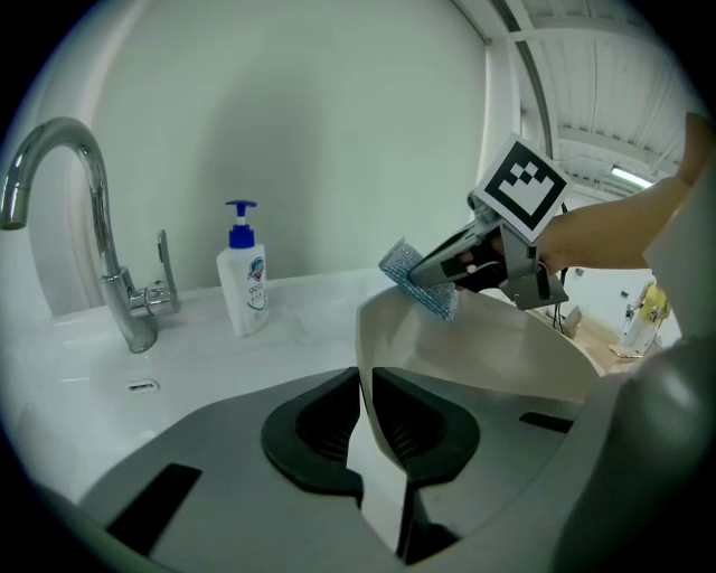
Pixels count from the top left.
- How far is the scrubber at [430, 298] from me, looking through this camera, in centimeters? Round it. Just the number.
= 22
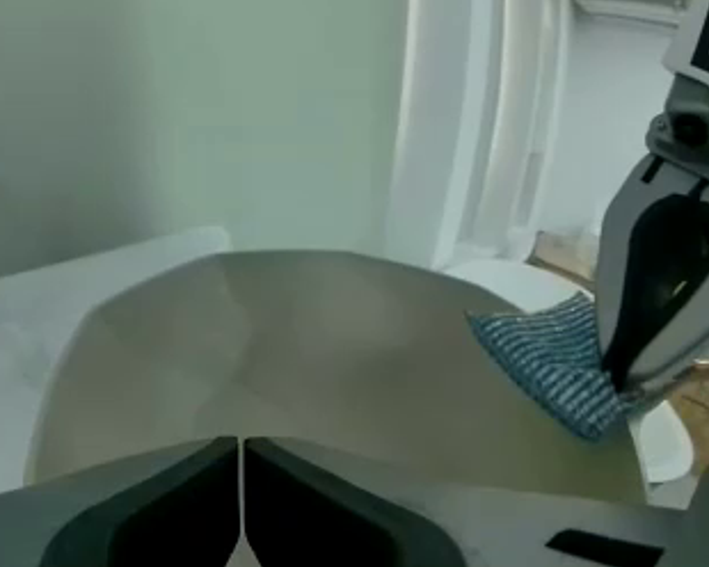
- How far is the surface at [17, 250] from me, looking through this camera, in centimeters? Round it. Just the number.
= 30
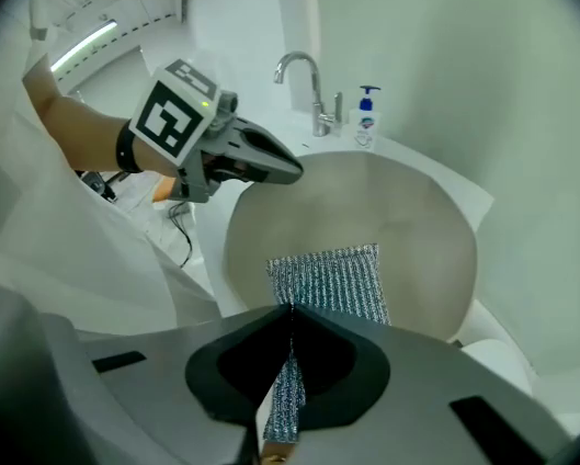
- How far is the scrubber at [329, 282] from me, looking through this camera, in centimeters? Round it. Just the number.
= 12
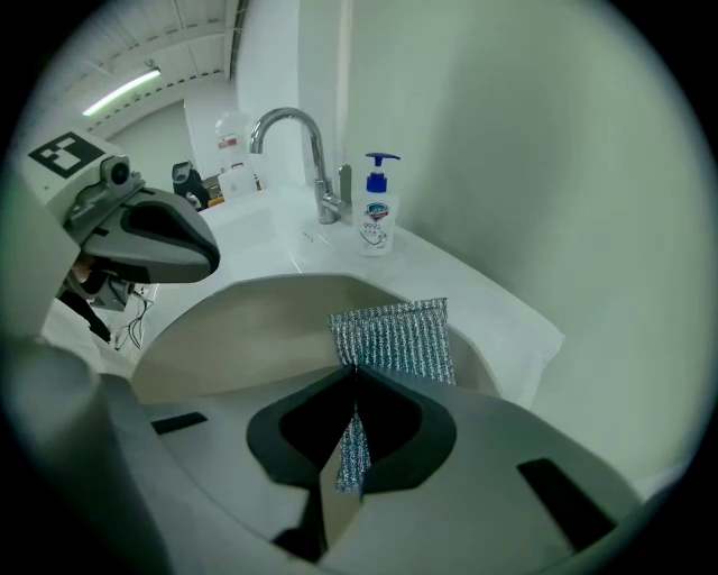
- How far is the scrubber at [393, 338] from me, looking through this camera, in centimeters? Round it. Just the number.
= 12
